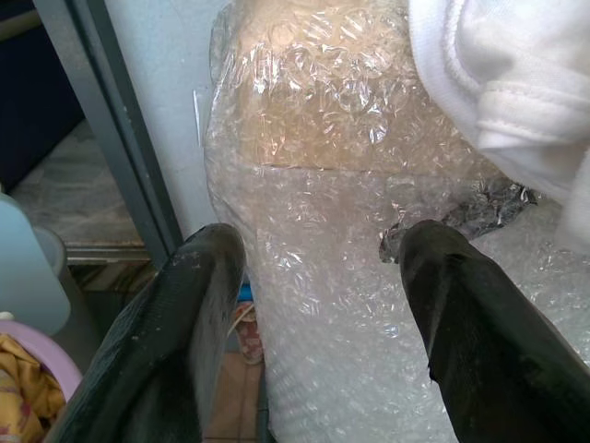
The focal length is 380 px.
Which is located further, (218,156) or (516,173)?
(218,156)

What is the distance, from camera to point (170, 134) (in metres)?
0.74

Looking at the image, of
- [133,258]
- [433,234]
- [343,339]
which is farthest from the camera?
[133,258]

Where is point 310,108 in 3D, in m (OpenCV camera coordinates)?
(0.003, -0.036, 0.122)

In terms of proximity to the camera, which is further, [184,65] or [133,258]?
[133,258]

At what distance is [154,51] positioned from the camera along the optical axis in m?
0.64

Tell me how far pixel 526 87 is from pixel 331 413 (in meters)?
0.21

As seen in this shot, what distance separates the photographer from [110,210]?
1202 millimetres

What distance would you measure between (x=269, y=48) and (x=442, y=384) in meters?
0.11

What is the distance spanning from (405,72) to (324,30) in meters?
0.03

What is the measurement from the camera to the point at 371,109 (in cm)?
11.6

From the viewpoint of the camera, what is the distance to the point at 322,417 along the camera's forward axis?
0.24 m

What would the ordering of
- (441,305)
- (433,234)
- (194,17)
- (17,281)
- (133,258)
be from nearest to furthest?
(441,305)
(433,234)
(17,281)
(194,17)
(133,258)

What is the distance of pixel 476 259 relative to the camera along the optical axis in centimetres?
7.7

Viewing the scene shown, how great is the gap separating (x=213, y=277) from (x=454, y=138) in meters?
0.09

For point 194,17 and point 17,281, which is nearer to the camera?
point 17,281

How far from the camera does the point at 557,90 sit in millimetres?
90

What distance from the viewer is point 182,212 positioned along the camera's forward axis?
871mm

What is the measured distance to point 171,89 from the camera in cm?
68.0

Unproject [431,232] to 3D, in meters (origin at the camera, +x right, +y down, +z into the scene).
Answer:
(0.036, 0.004, 0.104)

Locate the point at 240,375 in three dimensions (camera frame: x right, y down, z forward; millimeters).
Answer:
(-142, 370, 884)

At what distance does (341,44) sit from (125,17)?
2.080 feet

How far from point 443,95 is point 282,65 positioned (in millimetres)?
50
